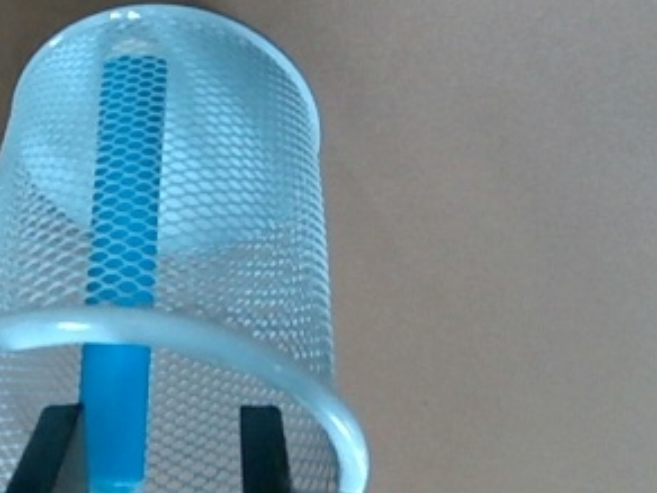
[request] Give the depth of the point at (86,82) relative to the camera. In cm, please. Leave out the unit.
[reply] 16.8
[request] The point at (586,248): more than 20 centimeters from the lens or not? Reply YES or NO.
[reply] YES
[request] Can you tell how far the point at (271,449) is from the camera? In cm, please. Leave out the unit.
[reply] 14.5
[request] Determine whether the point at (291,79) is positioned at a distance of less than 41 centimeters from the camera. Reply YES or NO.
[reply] YES
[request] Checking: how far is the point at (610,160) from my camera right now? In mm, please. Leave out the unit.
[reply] 233
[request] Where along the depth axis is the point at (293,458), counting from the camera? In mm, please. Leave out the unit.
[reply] 171
